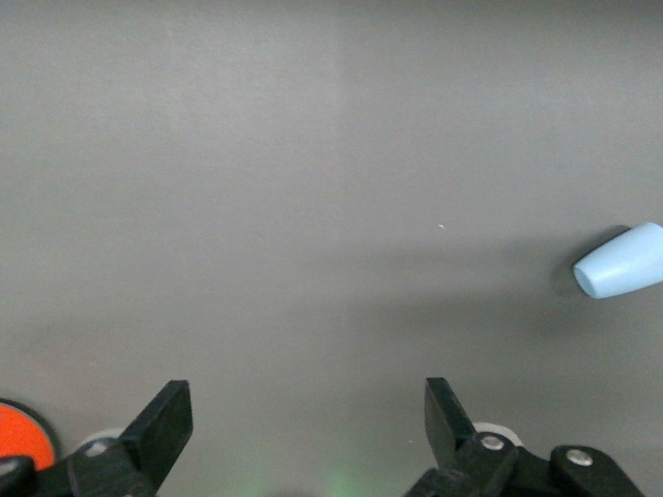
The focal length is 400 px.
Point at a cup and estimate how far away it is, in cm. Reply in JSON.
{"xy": [622, 262], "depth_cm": 50.8}
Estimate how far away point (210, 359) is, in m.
0.594
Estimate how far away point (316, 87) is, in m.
0.509
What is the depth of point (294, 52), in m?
0.498
